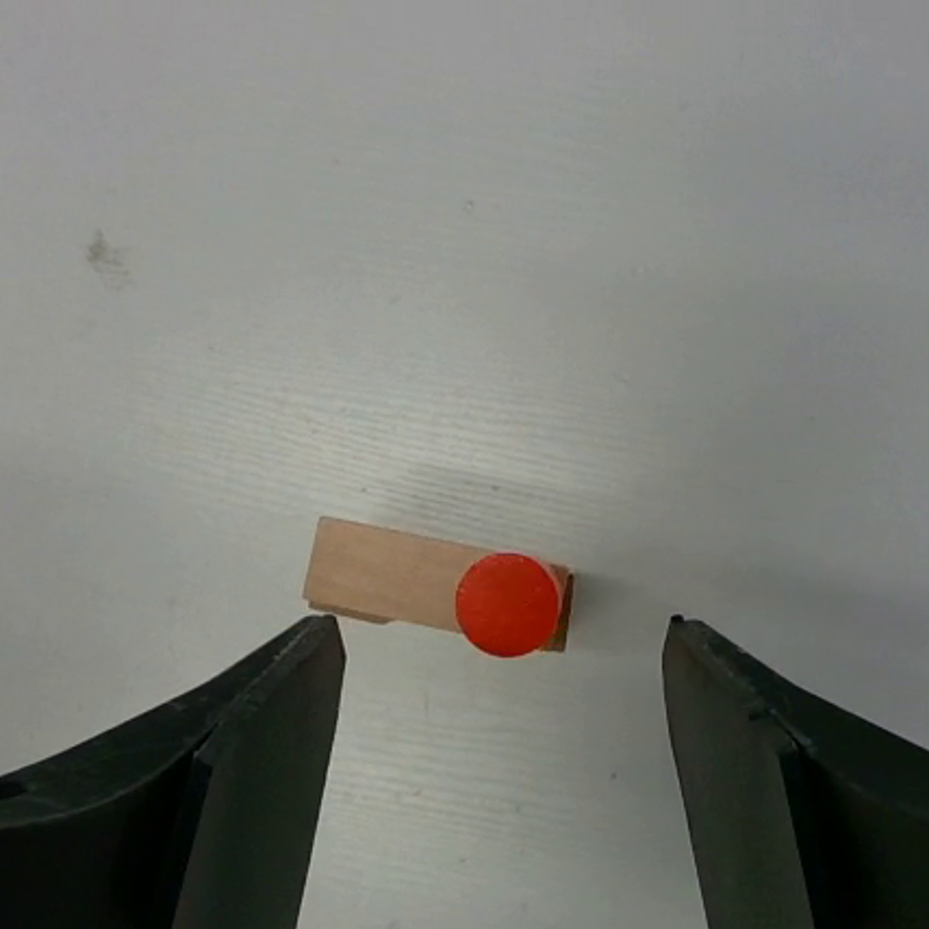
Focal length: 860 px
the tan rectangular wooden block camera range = 0.248 metres
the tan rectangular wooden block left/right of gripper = Left
